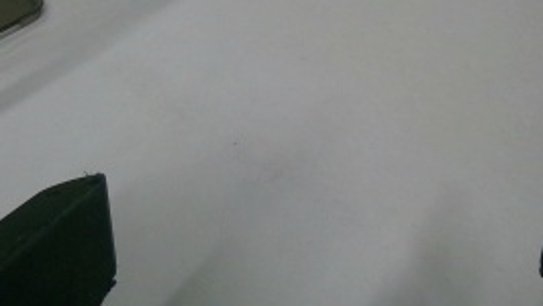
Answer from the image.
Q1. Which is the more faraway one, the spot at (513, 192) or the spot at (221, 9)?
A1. spot at (221, 9)

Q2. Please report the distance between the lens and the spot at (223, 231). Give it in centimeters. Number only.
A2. 13.0

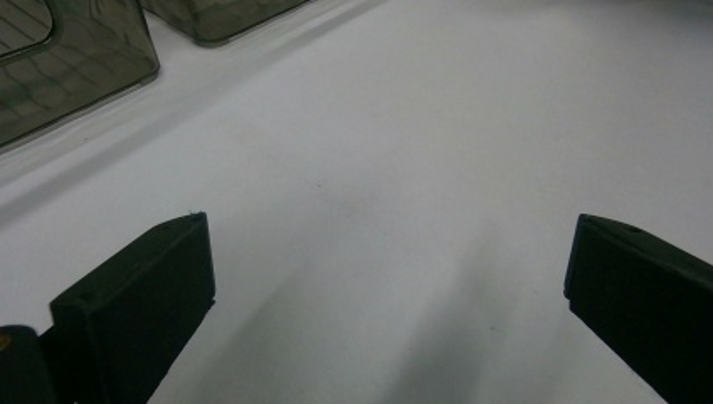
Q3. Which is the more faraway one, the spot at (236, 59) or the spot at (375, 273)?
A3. spot at (236, 59)

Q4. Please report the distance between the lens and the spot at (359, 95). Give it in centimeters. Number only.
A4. 18.5

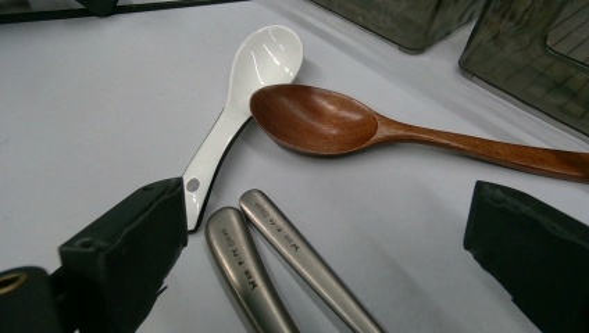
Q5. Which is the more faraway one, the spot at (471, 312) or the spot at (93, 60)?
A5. spot at (93, 60)

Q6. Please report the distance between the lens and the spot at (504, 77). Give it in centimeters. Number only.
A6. 16.5

